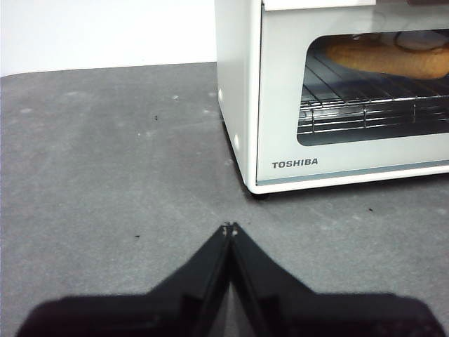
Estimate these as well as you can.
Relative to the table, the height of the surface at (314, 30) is 6.2 inches.
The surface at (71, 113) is 0.0 inches above the table.
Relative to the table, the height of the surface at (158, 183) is 0.0 inches.
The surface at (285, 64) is 5.4 inches above the table.
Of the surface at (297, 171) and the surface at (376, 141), the surface at (376, 141) is higher.
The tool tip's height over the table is 4.4 inches.
